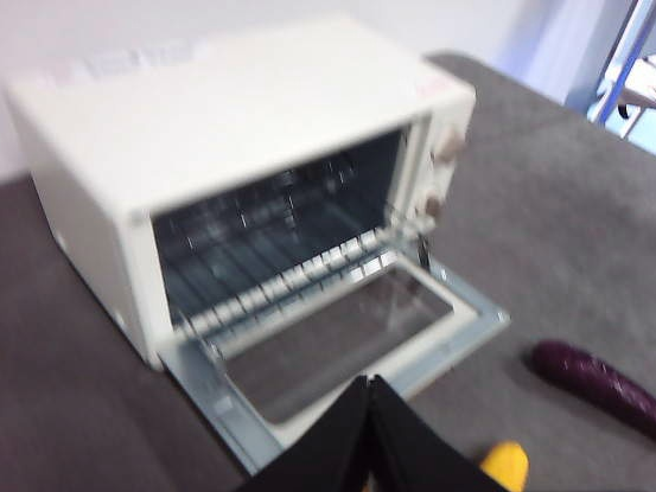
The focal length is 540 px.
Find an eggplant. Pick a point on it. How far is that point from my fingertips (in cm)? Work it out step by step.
Where the fingertips would meet: at (372, 414), depth: about 12.3 cm
Eggplant: at (566, 366), depth: about 52.5 cm
Forward = object depth - fingertip depth = 52.5 - 12.3 = 40.2 cm
Right of the fingertips: about 19.1 cm
Down from the fingertips: about 5.0 cm
Distance = sqrt(forward^2 + right^2 + down^2) = sqrt(40.2^2 + 19.1^2 + 5.0^2) = 44.8 cm
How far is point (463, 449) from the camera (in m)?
0.484
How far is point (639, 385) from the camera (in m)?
0.563
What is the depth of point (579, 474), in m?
0.483
